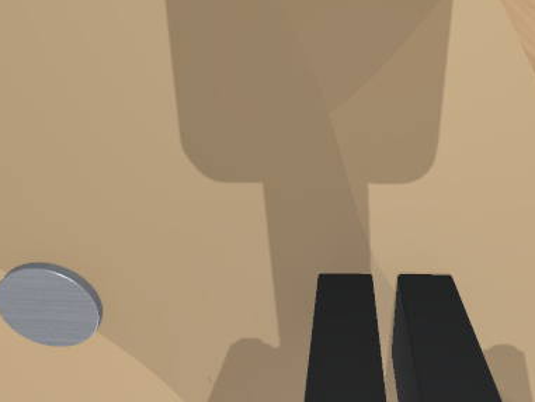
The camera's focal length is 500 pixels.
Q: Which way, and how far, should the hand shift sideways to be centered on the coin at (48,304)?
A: Maybe 62mm to the left.
